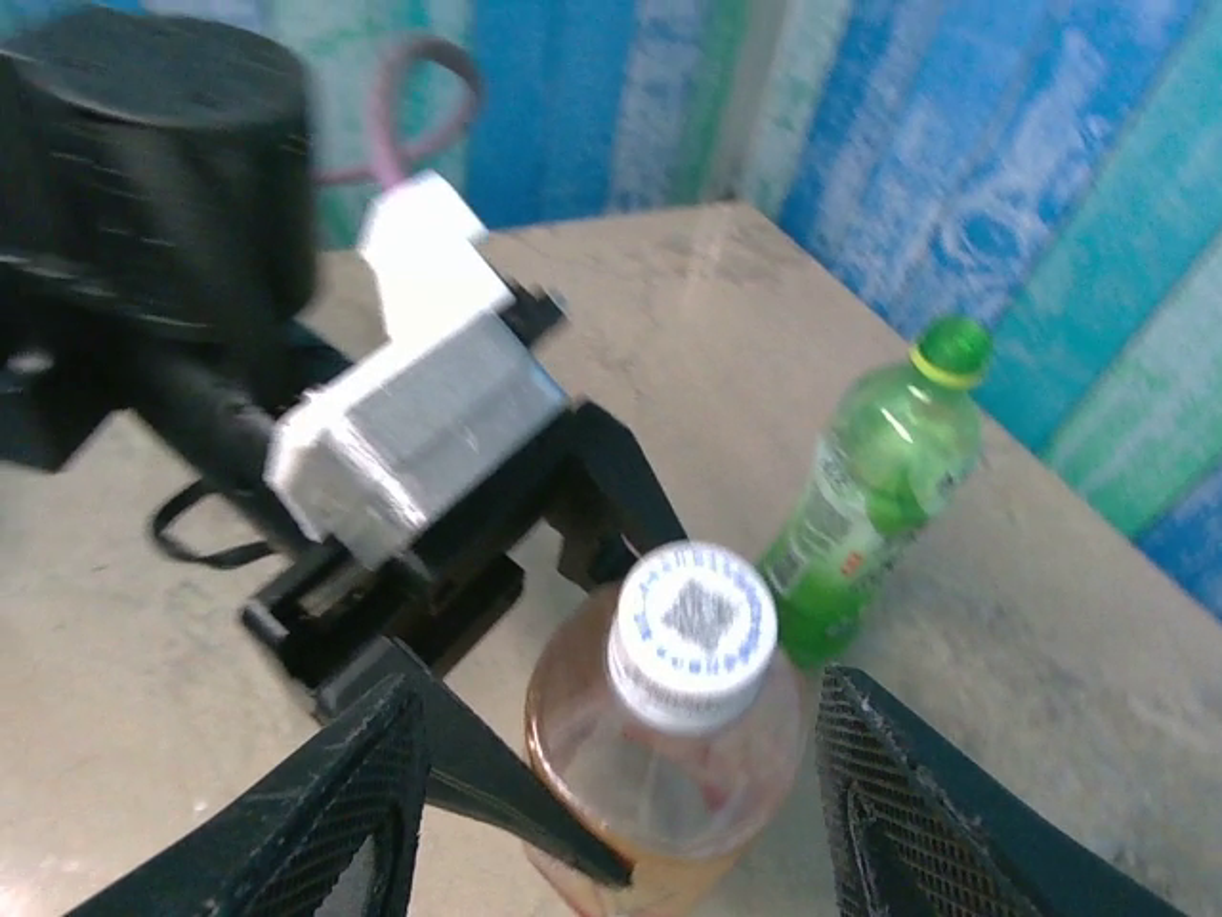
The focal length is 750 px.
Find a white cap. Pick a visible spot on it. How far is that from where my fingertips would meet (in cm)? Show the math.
Where the fingertips would meet: pixel (622, 709), depth ≈ 9.6 cm
White cap: pixel (694, 631), depth ≈ 13.5 cm
Ahead = object depth − fingertip depth = 13.5 − 9.6 = 3.9 cm
Right of the fingertips ≈ 1.3 cm
Down from the fingertips ≈ -0.1 cm
Distance = √(ahead² + right² + down²) = √(3.9² + 1.3² + (-0.1)²) = 4.1 cm
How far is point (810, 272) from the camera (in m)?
0.750
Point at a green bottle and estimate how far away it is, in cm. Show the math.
Pixel: (898, 449)
Edge pixels: (817, 443), (926, 521)
Apparent size = √((926 − 817)² + (521 − 443)²) = 134 px
Actual size ≈ 5.9 cm
Depth = focal length × actual size ÷ apparent size = 750 × 5.9 ÷ 134 = 33.0 cm
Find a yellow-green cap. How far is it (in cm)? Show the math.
Pixel: (951, 352)
Edge pixels: (920, 334), (985, 367)
Apparent size = √((985 − 920)² + (367 − 334)²) = 73 px
Actual size ≈ 2.8 cm
Depth = focal length × actual size ÷ apparent size = 750 × 2.8 ÷ 73 = 28.8 cm
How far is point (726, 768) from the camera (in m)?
0.152
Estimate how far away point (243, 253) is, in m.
0.171
